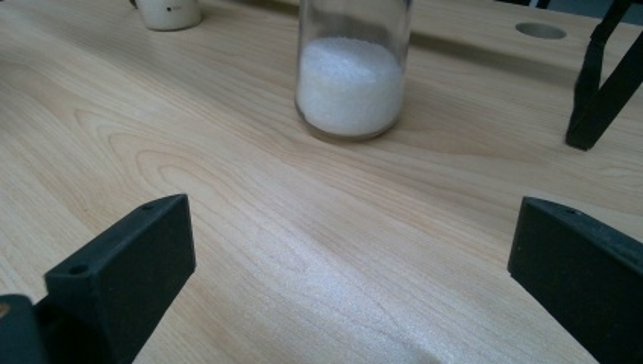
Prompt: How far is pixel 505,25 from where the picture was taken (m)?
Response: The camera is 0.30 meters from pixel 505,25.

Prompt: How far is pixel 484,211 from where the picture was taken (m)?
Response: The camera is 0.14 meters from pixel 484,211.

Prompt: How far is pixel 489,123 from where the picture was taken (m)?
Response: The camera is 0.19 meters from pixel 489,123.

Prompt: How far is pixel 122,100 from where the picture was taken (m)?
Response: The camera is 0.20 meters from pixel 122,100.

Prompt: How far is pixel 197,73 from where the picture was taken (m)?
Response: The camera is 0.23 meters from pixel 197,73.

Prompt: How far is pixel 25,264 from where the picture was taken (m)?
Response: The camera is 0.12 meters from pixel 25,264.

